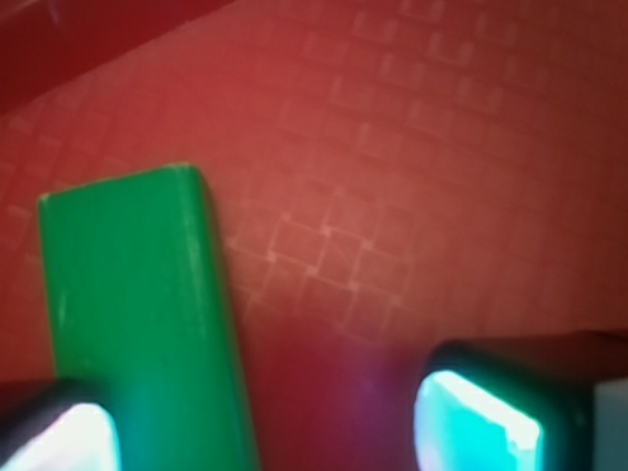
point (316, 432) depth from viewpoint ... 8cm
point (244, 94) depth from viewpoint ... 9cm
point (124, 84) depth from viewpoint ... 9cm
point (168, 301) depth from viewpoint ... 8cm
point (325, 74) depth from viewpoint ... 10cm
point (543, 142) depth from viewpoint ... 10cm
